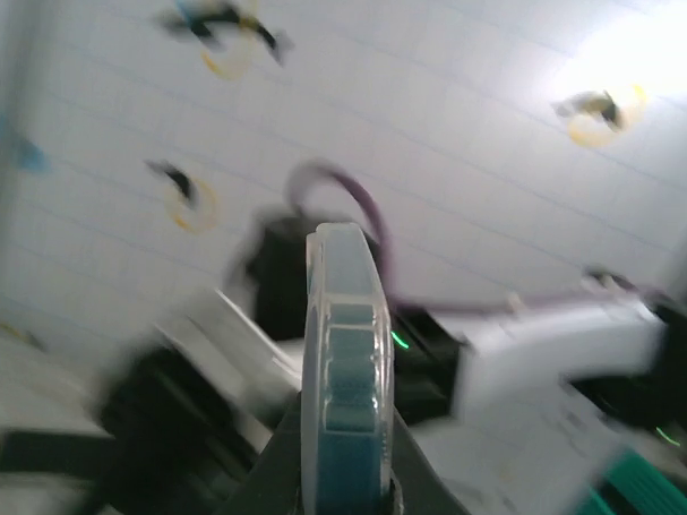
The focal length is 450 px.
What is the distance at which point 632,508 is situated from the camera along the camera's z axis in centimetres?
85.4

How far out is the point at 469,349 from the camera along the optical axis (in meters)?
0.30

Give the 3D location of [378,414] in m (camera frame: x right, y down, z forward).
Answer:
(0.005, 0.023, 0.065)

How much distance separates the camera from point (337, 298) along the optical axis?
77mm

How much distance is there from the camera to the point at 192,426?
0.18 meters

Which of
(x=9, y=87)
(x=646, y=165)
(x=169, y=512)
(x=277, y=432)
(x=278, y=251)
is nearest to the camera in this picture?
(x=277, y=432)

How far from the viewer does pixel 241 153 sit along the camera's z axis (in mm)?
669

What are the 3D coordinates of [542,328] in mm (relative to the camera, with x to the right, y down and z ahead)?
(146, 52, 325)

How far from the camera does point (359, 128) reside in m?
0.66

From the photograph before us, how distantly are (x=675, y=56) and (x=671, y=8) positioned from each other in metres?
0.06

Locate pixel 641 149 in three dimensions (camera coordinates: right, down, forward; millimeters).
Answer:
(448, -162, 670)

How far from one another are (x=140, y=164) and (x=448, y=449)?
699 millimetres

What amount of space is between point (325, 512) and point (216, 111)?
2.193 feet

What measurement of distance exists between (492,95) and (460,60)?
7.0 centimetres

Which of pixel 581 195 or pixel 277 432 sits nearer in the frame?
pixel 277 432

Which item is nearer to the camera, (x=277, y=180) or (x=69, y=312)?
(x=277, y=180)

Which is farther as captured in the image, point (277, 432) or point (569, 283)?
point (569, 283)

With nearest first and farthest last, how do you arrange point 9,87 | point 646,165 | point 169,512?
point 169,512 < point 9,87 < point 646,165

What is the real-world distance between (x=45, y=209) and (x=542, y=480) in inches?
30.34

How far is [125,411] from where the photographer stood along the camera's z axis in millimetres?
178

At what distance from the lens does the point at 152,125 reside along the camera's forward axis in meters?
0.66

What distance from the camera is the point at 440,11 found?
62.4cm

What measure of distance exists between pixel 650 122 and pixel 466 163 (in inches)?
10.82
